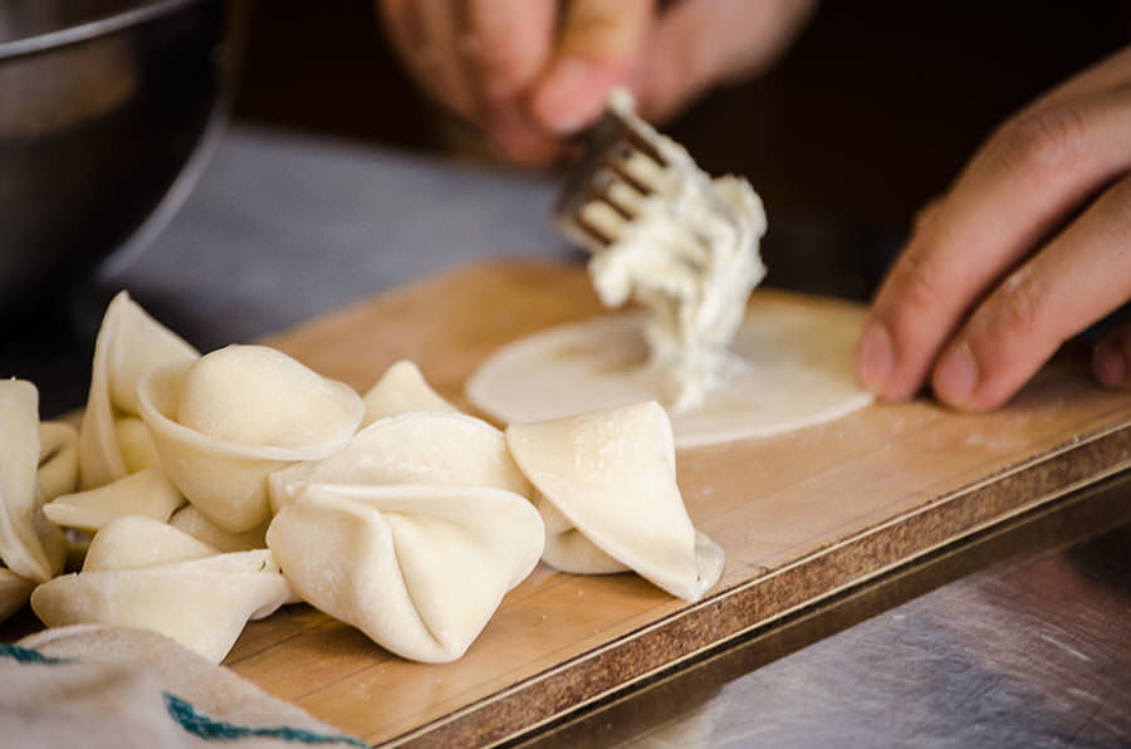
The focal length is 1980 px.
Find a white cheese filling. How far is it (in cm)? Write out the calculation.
Location: (680, 263)
Opposite edges: (630, 99), (700, 401)
Size in pixels = √((700 - 630)² + (401 - 99)²) = 310 px
Physical size ≈ 7.6 cm
Depth = focal length · physical size / size in pixels = 1980 · 7.6 / 310 = 48.5 cm
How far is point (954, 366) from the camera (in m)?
0.458
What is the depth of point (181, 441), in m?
0.372
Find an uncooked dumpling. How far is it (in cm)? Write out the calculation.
Location: (735, 409)
Opposite edges: (468, 382), (852, 363)
Size in pixels = √((852 - 468)² + (382 - 363)²) = 384 px
Physical size ≈ 9.8 cm
Depth = focal length · physical size / size in pixels = 1980 · 9.8 / 384 = 50.5 cm
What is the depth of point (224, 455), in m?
0.371
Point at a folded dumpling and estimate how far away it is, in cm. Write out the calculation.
Location: (407, 559)
Opposite edges: (269, 547), (533, 567)
Size in pixels = √((533 - 269)² + (567 - 547)²) = 265 px
Physical size ≈ 4.8 cm
Depth = focal length · physical size / size in pixels = 1980 · 4.8 / 265 = 35.9 cm
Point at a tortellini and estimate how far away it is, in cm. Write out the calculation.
Location: (165, 587)
Opposite edges: (42, 584), (288, 592)
Size in pixels = √((288 - 42)² + (592 - 584)²) = 246 px
Physical size ≈ 4.5 cm
Depth = focal length · physical size / size in pixels = 1980 · 4.5 / 246 = 36.2 cm
